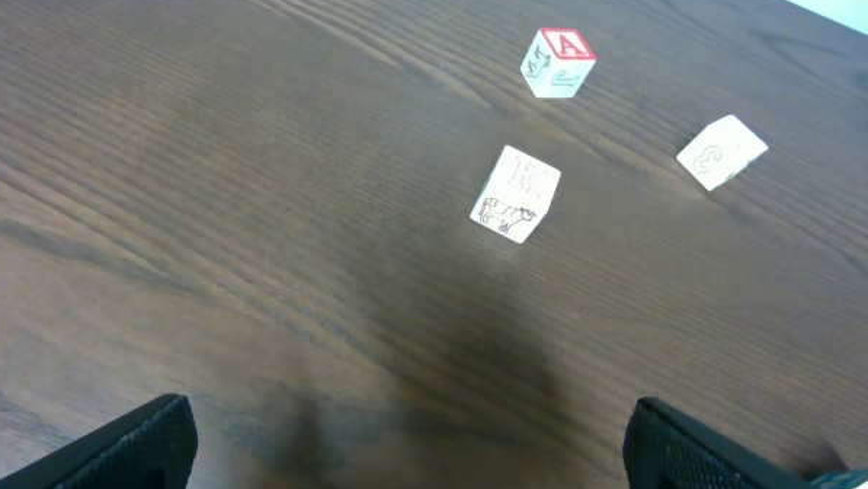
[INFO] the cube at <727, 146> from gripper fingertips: 0.284 metres
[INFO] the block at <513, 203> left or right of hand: right
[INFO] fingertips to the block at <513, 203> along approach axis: 0.137 metres
